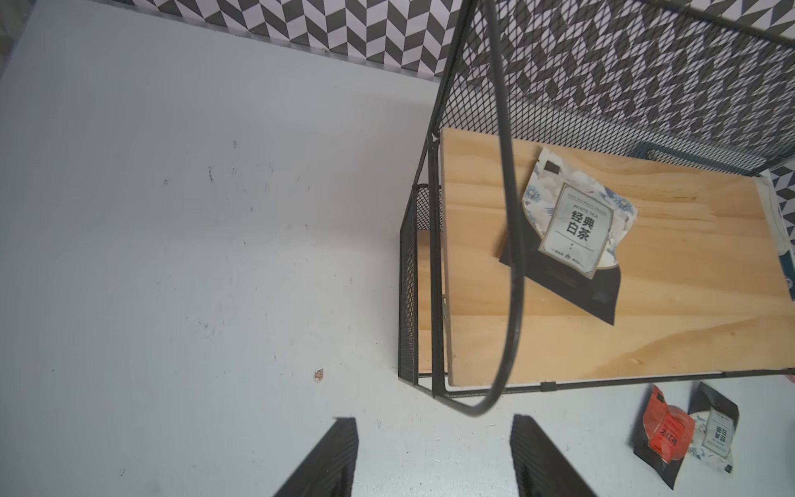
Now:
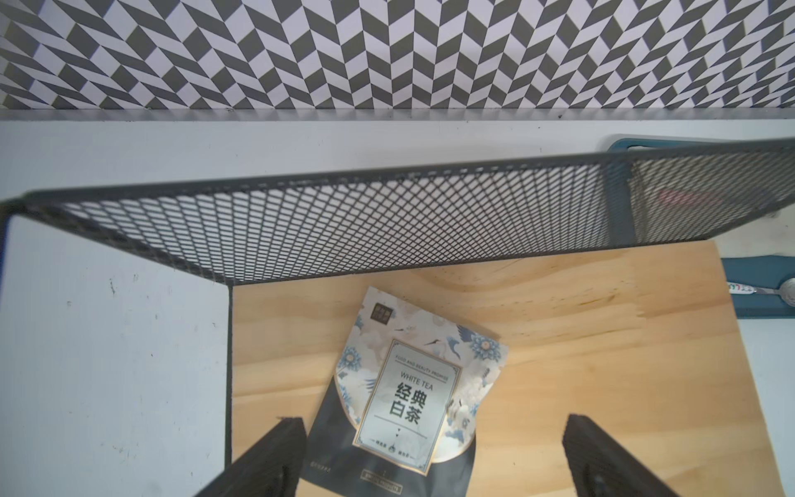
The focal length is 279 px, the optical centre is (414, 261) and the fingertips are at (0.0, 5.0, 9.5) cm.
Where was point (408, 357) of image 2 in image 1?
[577, 196]
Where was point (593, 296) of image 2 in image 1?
[683, 194]
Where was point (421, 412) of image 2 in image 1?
[590, 232]
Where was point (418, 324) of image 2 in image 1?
[578, 179]
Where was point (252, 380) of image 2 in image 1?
[459, 195]
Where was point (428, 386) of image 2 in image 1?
[594, 215]
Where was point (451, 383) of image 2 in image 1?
[609, 217]
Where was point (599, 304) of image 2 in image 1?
[686, 200]
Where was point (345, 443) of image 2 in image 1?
[533, 248]
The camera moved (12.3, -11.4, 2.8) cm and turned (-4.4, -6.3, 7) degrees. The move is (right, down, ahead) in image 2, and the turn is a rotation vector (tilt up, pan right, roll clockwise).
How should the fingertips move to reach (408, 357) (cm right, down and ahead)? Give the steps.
In image 1: (577, 196)
Lens distortion: small
Corrected for the turn = (577, 196) rotated by (4.4, 6.3, -7) degrees = (614, 144)
Disparity in y = 144 - 357 = -213 px
Pixels from centre = 144 - 261 = -117 px
Depth = (focal length × move down - pixels from centre × move ahead) / disparity = (279 × (-11.4) - (-117) × 2.8) / (-213) = (-3180.6 - (-327.6)) / (-213) = -2853 / (-213) = 13.4 cm
Right of the camera ≈ -0.3 cm
Down from the camera ≈ 4.3 cm
Offset = (right, down, depth) - fingertips = (-0.3, 4.3, 13.4) - (0.0, 5.0, 9.5) = (-0.3, -0.7, 3.9) cm
Would the fingertips close on that exact spot? no
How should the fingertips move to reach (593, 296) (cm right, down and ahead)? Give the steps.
In image 1: (683, 194)
Lens distortion: small
Corrected for the turn = (683, 194) rotated by (4.4, 6.3, -7) degrees = (745, 121)
Disparity in y = 121 - 296 = -175 px
Pixels from centre = 121 - 261 = -140 px
Depth = (focal length × move down - pixels from centre × move ahead) / disparity = (279 × (-11.4) - (-140) × 2.8) / (-175) = (-3180.6 - (-392)) / (-175) = -2788.6 / (-175) = 15.9 cm
Right of the camera = (x - centre x) × depth / focal length = (593 - 414) × 15.9 / 279 = 10.2 cm
Down from the camera = (y - centre y) × depth / focal length = (296 - 261) × 15.9 / 279 = 2.0 cm
Offset = (right, down, depth) - fingertips = (10.2, 2.0, 15.9) - (0.0, 5.0, 9.5) = (10.2, -3.0, 6.4) cm
Would the fingertips close on that exact spot? no
